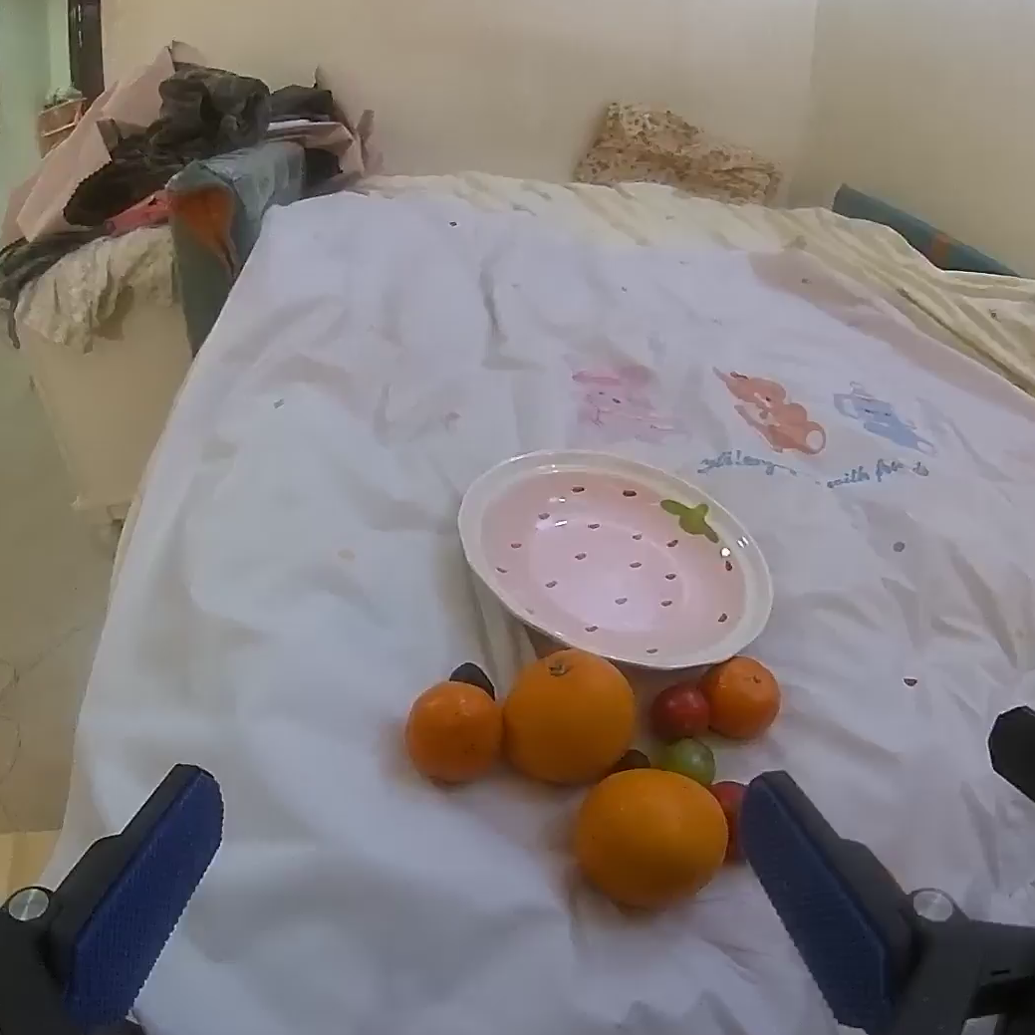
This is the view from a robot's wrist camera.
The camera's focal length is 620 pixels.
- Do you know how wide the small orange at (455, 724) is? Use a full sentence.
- A grasp on the small orange at (455, 724) requires a jaw opening of about 4.1 centimeters.
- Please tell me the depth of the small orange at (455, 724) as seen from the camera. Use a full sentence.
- Along the camera's viewing axis, the small orange at (455, 724) is 25.4 centimeters out.
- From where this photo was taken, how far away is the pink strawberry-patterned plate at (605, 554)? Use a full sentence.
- The distance between the lens and the pink strawberry-patterned plate at (605, 554) is 39.8 centimeters.
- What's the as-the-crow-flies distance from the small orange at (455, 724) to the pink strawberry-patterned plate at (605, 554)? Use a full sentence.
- The 3D distance between the small orange at (455, 724) and the pink strawberry-patterned plate at (605, 554) comes to 18.9 centimeters.
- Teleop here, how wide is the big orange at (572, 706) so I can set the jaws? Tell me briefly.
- For the big orange at (572, 706), the width is 5.9 centimeters.
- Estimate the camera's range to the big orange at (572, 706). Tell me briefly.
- The big orange at (572, 706) sits 25.9 centimeters from the camera.
